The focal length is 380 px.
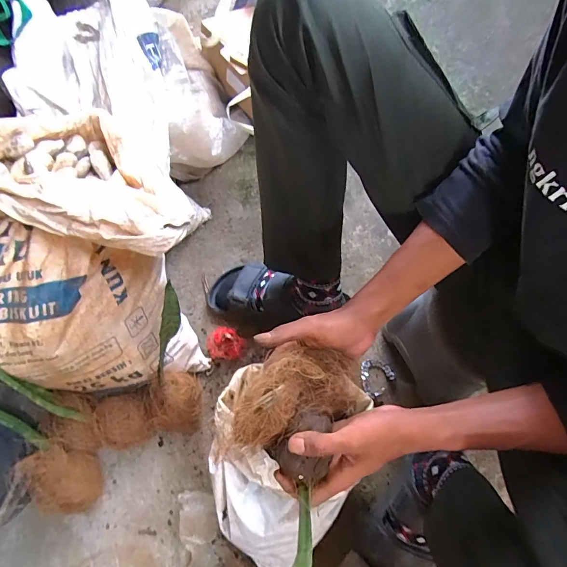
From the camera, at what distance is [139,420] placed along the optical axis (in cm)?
57.9

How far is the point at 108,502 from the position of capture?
1.967ft

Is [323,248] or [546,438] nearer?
[546,438]

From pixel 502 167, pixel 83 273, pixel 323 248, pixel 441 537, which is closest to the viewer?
pixel 502 167

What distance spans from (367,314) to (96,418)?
0.432 meters

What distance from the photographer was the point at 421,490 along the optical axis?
20.46 inches

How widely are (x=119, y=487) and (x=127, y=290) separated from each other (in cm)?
33.2

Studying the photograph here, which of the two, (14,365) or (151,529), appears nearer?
(14,365)

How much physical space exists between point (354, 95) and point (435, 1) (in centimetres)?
87.5

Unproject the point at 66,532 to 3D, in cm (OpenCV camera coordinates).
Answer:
(-33.7, 38.7, 58.4)

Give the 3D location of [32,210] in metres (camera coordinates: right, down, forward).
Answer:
(-0.279, -0.081, 0.416)

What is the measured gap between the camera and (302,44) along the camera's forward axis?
35.7 cm

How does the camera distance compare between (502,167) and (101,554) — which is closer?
(502,167)

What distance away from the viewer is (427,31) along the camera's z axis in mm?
972

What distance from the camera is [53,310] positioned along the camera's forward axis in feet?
1.568

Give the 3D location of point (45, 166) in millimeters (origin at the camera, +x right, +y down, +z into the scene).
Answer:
(-362, -178, 570)

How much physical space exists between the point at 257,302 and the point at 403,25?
0.446m

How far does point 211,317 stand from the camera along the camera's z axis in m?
0.696

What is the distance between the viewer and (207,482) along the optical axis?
61.2cm

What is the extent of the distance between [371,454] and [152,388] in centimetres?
34.9

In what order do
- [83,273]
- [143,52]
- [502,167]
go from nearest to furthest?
[502,167], [83,273], [143,52]

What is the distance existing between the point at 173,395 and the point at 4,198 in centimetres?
33.4

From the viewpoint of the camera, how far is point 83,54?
0.610 m
